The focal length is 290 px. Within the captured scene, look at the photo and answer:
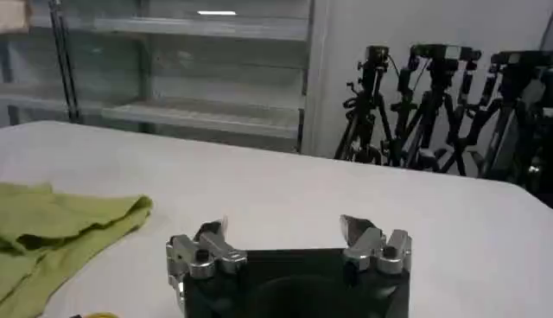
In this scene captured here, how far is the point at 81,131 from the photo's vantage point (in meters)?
0.724

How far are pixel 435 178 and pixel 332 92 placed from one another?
3.402 ft

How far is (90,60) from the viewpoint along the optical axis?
119.5 cm

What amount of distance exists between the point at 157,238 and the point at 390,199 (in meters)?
0.364

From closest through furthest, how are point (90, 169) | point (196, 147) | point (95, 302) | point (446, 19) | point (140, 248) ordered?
point (95, 302)
point (140, 248)
point (90, 169)
point (196, 147)
point (446, 19)

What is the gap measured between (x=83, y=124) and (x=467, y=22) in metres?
1.824

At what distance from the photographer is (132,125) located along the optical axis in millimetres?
1516

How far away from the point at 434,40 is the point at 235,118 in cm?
106.1

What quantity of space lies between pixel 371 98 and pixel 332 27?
1.952 feet

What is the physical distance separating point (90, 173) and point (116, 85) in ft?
3.411

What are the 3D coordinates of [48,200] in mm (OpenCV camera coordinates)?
(-322, 50, 395)

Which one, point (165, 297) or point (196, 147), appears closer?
point (165, 297)

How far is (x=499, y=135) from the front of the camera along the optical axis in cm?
107.3

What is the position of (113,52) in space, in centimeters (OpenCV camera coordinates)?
(-77.1, -51.9, 131.4)

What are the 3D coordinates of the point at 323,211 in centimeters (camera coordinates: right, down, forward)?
(6.6, 7.1, 43.3)

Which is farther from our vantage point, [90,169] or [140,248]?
[90,169]

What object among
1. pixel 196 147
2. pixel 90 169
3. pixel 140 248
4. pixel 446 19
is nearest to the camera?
pixel 140 248

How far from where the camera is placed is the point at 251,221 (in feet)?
1.297

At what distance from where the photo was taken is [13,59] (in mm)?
1669

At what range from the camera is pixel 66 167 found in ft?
1.718

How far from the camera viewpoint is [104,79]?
1281 millimetres

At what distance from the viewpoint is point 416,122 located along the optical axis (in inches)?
46.52
